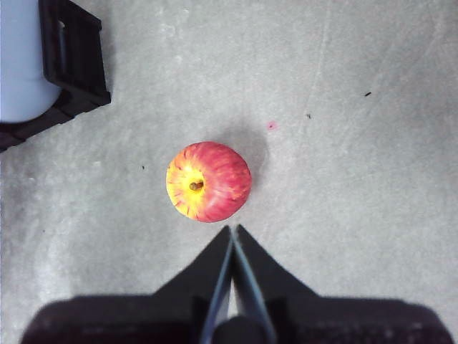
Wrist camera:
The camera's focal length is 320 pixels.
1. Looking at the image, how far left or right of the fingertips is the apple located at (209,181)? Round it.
2 centimetres left to line up with the apple located at (209,181).
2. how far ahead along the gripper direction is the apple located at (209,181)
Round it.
13 centimetres along the approach axis.
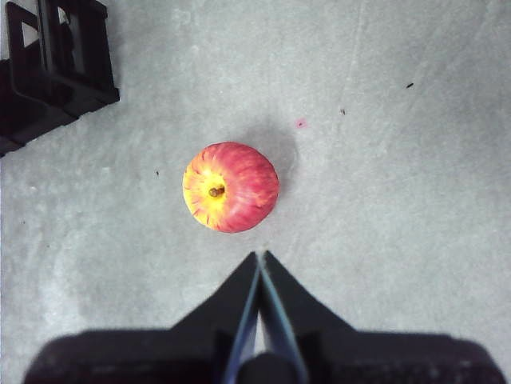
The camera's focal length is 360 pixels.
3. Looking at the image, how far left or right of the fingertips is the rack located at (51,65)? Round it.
20 centimetres left to line up with the rack located at (51,65).
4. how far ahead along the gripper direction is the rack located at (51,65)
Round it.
25 centimetres along the approach axis.
